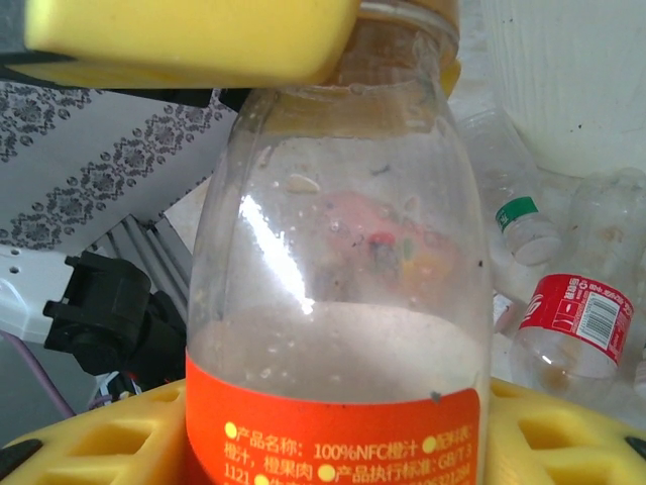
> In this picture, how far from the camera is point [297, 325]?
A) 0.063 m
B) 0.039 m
A
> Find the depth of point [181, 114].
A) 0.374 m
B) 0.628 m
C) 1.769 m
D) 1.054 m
B
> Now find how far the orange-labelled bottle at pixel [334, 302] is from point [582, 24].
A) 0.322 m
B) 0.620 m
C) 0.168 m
A
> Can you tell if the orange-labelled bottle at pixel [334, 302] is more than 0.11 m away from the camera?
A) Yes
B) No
B
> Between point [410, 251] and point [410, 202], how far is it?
0.009 m
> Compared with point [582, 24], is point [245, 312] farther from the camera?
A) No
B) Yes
A
